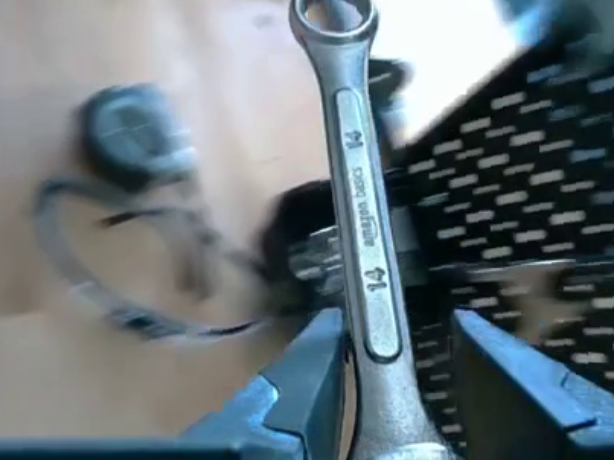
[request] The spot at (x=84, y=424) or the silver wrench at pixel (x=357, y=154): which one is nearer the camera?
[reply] The silver wrench at pixel (x=357, y=154)
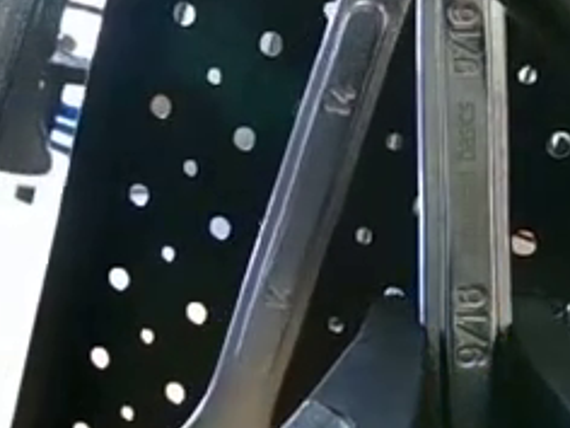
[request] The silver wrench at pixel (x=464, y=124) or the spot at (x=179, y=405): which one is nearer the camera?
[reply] The silver wrench at pixel (x=464, y=124)
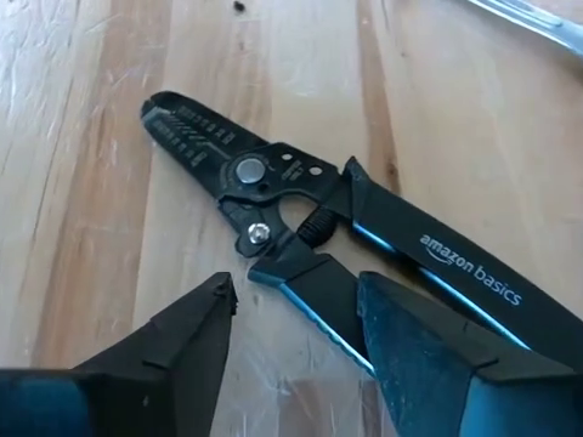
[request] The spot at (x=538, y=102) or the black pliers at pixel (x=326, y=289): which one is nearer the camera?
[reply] The black pliers at pixel (x=326, y=289)
